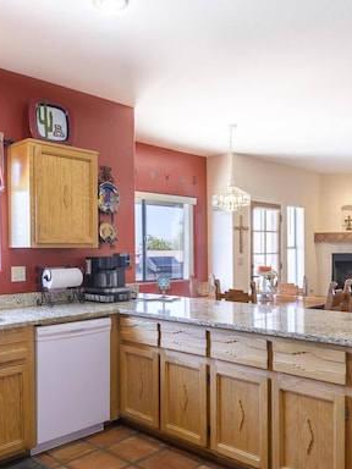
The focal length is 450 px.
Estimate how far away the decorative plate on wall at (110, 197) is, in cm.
378.5
